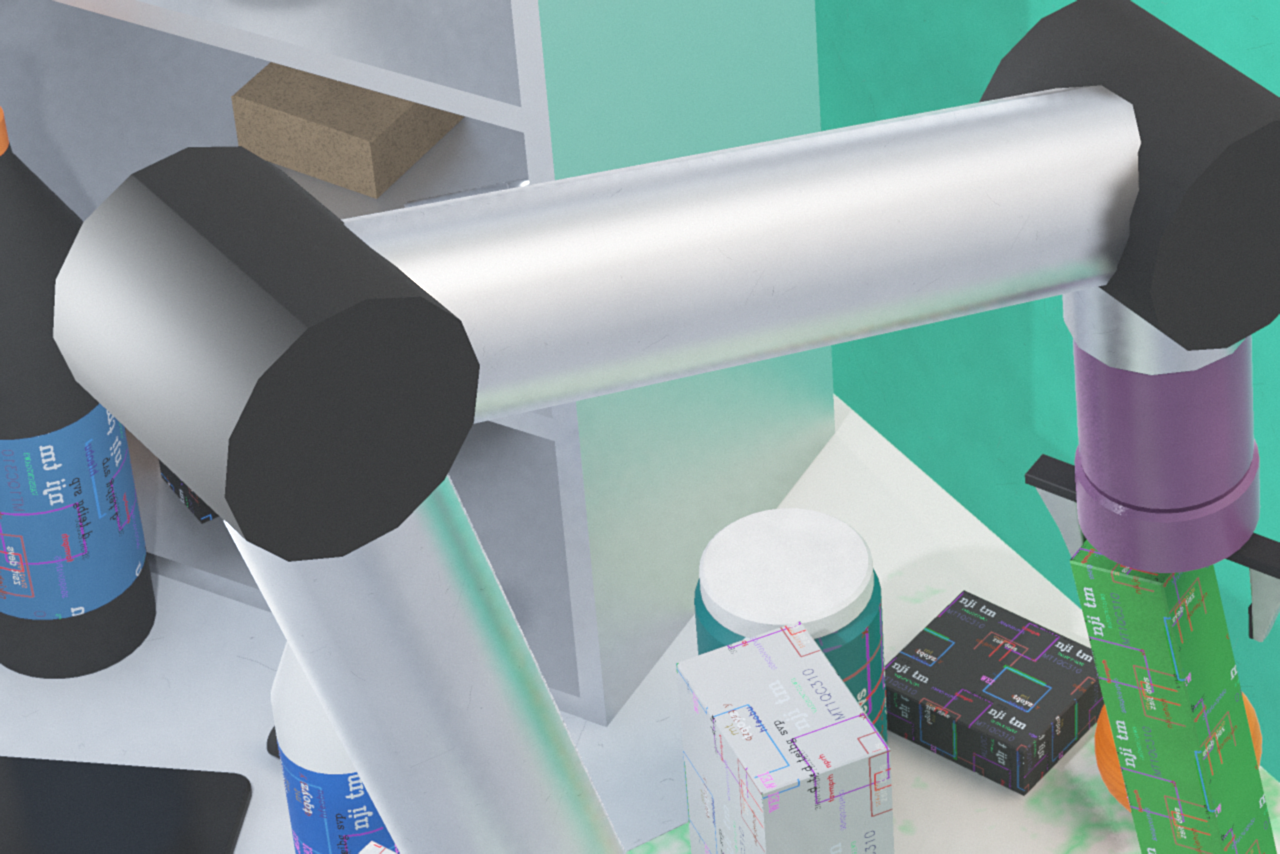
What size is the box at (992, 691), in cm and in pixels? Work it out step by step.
Real size ≈ 9.6 cm
Edges: (903, 648), (1083, 735)
Size in the image = √((1083 − 903)² + (735 − 648)²) = 200 px
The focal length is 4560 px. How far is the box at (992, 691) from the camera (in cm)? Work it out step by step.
Distance = focal length × real size ÷ size in the image = 4560 × 9.6 ÷ 200 = 218.9 cm
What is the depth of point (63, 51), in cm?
233.4
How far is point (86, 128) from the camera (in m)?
2.282
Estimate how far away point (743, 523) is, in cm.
208.8
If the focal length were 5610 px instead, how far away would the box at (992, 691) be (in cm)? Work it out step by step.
Distance = focal length × real size ÷ size in the image = 5610 × 9.6 ÷ 200 = 269.3 cm
